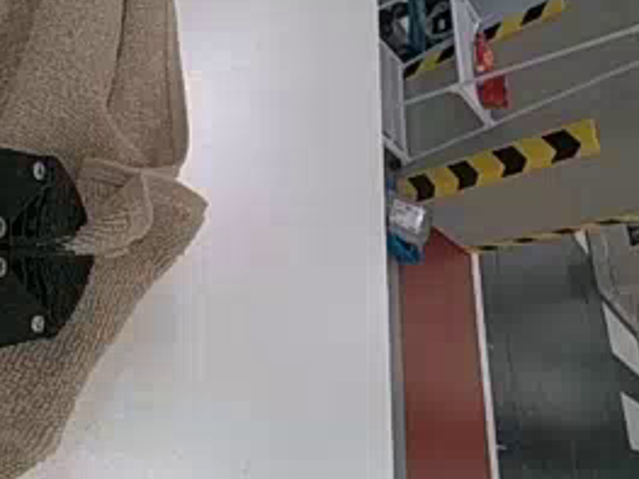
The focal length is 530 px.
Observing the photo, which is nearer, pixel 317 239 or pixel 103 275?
pixel 103 275

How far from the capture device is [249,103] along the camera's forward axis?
37.2 centimetres

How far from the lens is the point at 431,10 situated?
2.683 meters

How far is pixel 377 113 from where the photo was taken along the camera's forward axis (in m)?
0.531

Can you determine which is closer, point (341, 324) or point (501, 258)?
point (341, 324)

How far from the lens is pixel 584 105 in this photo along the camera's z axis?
2.027 metres

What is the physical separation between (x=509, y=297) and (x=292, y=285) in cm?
330.2

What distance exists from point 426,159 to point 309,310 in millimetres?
2083

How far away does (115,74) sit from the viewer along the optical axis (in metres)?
0.263

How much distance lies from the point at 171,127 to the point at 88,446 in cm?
16.6

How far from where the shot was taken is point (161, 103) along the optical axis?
28.1 cm

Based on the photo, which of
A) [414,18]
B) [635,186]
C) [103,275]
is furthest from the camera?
[414,18]

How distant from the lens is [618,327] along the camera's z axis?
21.624 ft

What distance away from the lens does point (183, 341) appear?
0.275 meters

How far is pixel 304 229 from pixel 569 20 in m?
2.233

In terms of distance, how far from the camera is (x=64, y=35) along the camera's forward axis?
0.764 feet

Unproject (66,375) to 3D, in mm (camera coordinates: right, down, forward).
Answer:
(-103, 55, 205)

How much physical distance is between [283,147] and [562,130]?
1.911 meters

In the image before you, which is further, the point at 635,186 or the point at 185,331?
the point at 635,186

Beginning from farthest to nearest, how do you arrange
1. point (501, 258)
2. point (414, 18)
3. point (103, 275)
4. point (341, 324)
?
point (501, 258), point (414, 18), point (341, 324), point (103, 275)

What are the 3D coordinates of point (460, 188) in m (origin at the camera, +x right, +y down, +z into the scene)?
(0.588, -0.215, 2.297)

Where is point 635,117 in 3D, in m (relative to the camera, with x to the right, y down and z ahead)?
(1.082, -0.419, 1.923)

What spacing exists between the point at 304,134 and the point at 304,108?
26mm
